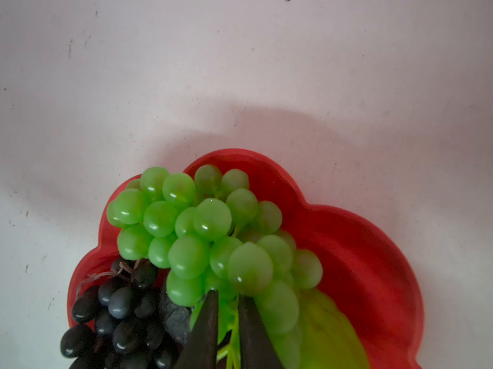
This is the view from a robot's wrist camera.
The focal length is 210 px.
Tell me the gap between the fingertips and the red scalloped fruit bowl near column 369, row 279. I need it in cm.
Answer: Looks like 9.0 cm.
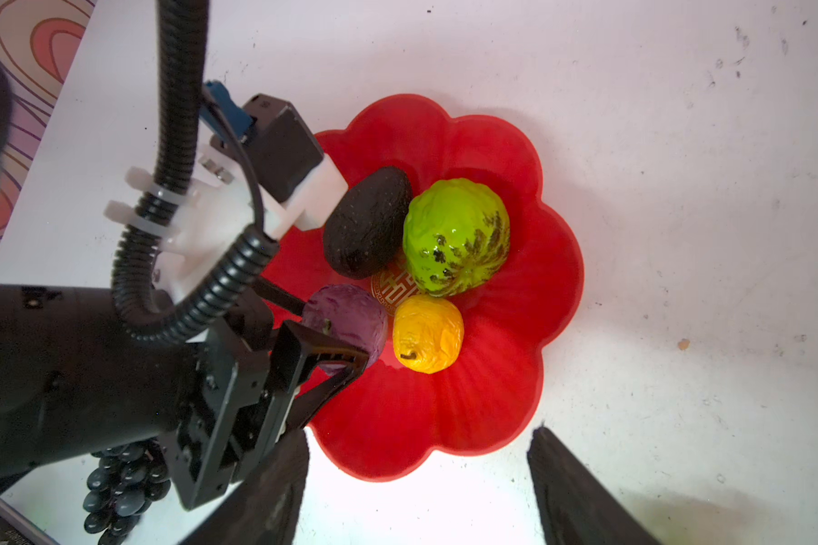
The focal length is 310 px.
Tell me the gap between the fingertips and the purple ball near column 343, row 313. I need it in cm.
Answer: Looks like 12.1 cm.
